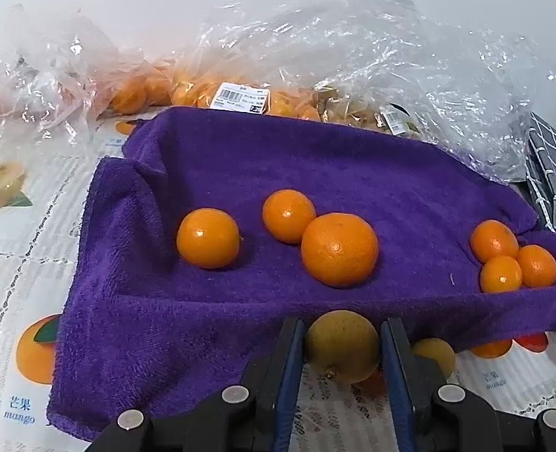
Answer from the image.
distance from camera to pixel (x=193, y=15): 14.8 in
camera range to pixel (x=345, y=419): 5.5 in
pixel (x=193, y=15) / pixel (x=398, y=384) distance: 17.7 in
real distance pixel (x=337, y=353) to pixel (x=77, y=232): 7.0 in
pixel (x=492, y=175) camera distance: 12.1 in
